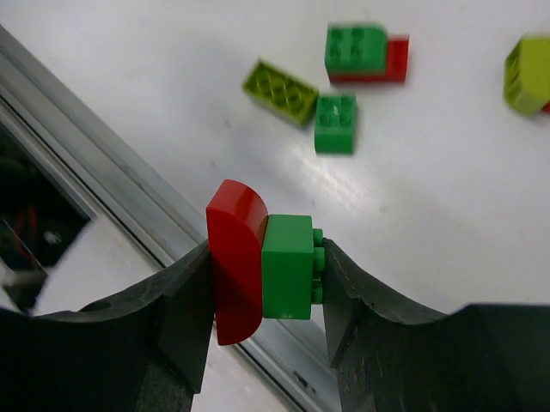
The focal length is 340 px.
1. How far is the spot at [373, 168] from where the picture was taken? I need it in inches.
11.1 inches
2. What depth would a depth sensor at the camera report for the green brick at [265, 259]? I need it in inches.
4.8 inches
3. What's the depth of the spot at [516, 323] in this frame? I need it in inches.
1.3 inches
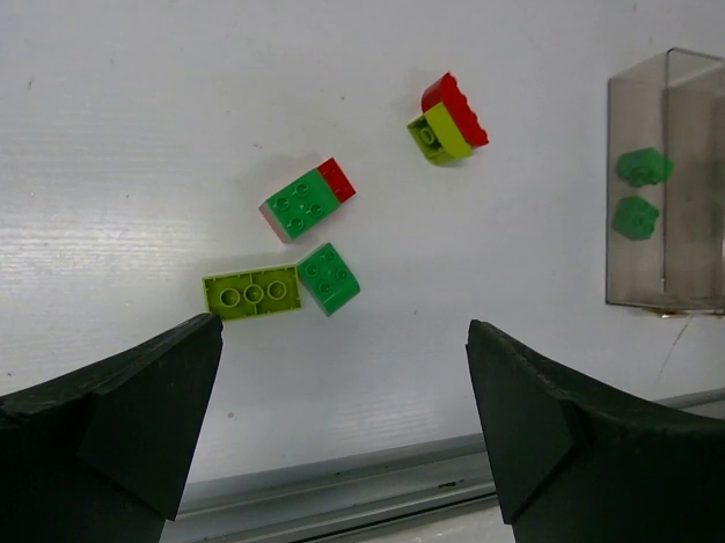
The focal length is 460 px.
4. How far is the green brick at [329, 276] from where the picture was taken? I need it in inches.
12.9 inches
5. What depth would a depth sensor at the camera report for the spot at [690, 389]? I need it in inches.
19.1 inches
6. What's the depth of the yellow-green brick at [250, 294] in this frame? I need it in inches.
12.5 inches
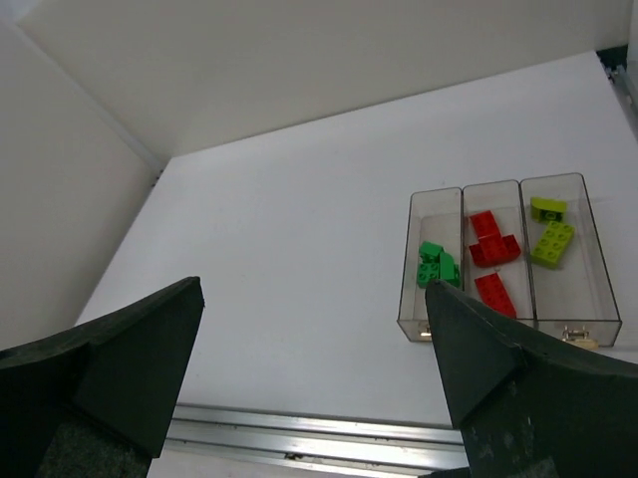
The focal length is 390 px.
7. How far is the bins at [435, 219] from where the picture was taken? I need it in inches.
25.7 inches
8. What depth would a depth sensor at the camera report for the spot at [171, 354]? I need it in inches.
4.7 inches
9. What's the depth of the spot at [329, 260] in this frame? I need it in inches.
27.1 inches
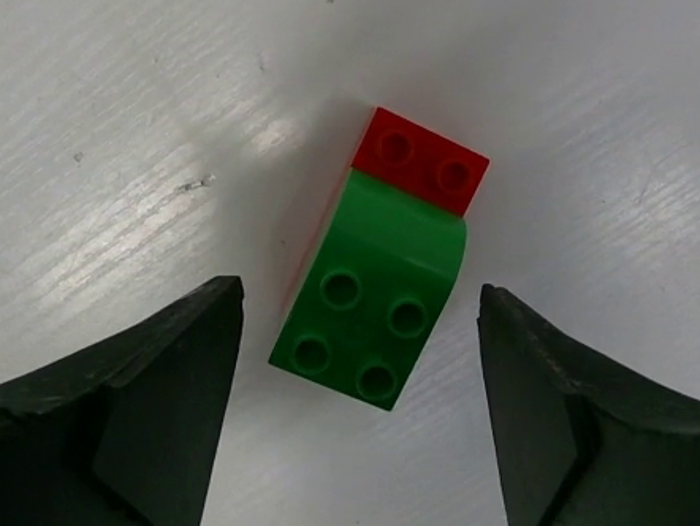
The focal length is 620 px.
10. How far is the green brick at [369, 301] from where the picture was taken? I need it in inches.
5.5 inches
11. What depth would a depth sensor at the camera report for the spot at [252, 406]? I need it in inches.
7.3 inches
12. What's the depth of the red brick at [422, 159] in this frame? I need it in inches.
6.0 inches
